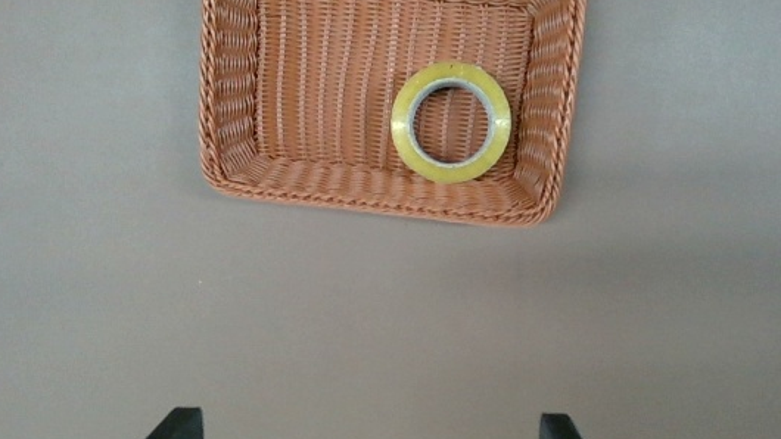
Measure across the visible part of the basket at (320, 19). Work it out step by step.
Real size ≈ 34.6 cm
Edges: (202, 55), (574, 96)
Size in the image = √((574 − 202)² + (96 − 55)²) = 374 px
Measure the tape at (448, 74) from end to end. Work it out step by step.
Real size ≈ 11.1 cm
Edges: (450, 62), (450, 181)
Size in the image = 181 − 62 = 119 px
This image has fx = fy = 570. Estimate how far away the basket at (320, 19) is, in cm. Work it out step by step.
Depth = focal length × real size / size in the image = 570 × 34.6 / 374 = 52.7 cm
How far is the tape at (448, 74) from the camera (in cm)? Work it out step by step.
Depth = focal length × real size / size in the image = 570 × 11.1 / 119 = 53.2 cm
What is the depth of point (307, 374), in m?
0.65
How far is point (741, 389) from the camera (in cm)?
63.8
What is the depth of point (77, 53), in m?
0.59
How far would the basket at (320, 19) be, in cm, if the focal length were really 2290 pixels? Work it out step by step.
Depth = focal length × real size / size in the image = 2290 × 34.6 / 374 = 211.9 cm
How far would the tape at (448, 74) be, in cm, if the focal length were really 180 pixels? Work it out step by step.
Depth = focal length × real size / size in the image = 180 × 11.1 / 119 = 16.8 cm
